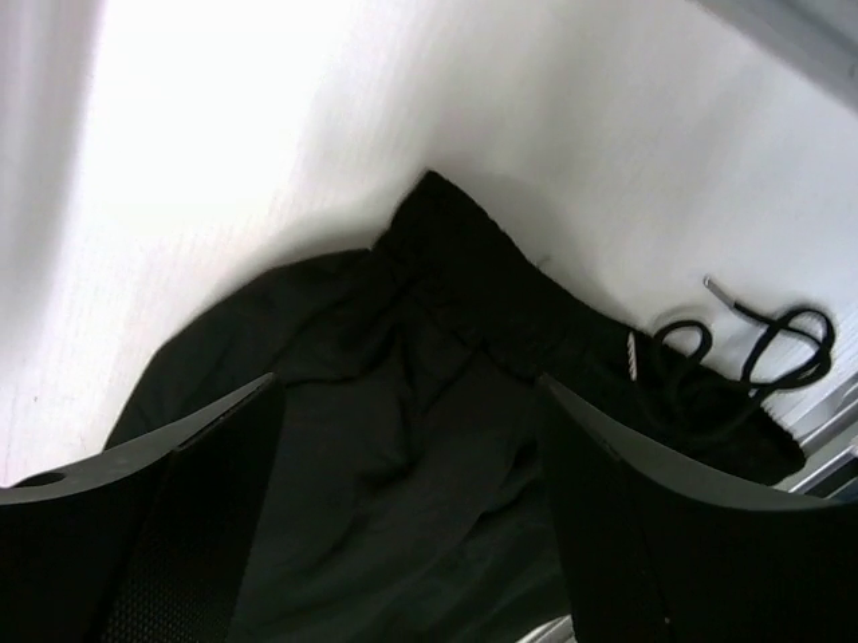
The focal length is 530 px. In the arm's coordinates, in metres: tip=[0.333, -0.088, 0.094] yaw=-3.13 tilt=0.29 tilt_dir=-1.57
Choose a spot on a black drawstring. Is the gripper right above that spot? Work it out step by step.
Black drawstring: at (759, 334)
Going straight down, the gripper lands at: (414, 255)
Offset right in the image ≈ 0.165 m
Offset up in the image ≈ -0.042 m
Image right, in the arm's axes = (cos(yaw), sin(yaw)) = (cos(-3.13), sin(-3.13)) = (-1.000, -0.012)
Image up, in the arm's axes = (-sin(yaw), cos(yaw)) = (0.012, -1.000)
Move = offset right · image right + offset up · image up = 0.165 · (-1.000, -0.012) + (-0.042) · (0.012, -1.000) = (-0.166, 0.040) m
New position = tip + move = (0.333, -0.088) + (-0.166, 0.040) = (0.167, -0.048) m
Distance to move = √((-0.166)² + 0.040²) = 0.171 m
Lined up (within 0.02 m)? 0.171 ≥ 0.02, so no
